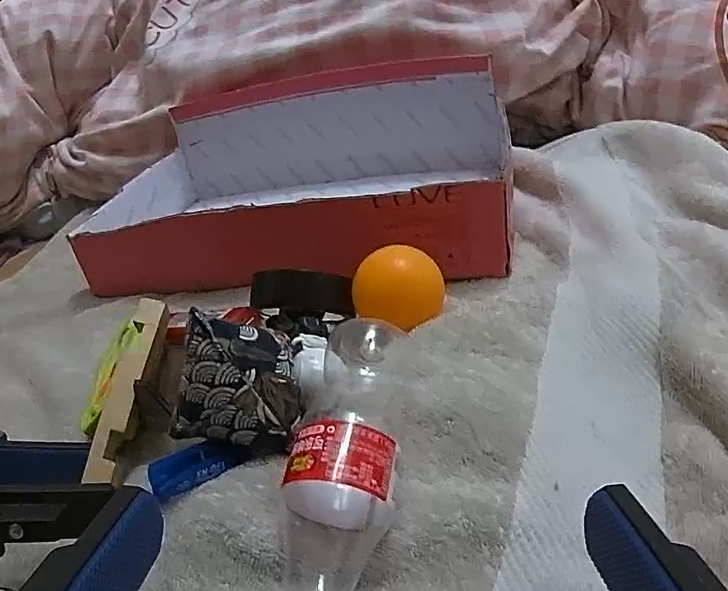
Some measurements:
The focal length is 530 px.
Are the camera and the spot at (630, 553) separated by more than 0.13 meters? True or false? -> false
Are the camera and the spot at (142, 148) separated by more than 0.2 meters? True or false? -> true
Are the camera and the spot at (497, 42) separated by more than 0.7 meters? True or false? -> false
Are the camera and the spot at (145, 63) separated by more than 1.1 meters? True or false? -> false
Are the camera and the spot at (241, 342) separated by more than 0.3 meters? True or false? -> false
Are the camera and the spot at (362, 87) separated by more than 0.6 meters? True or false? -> false
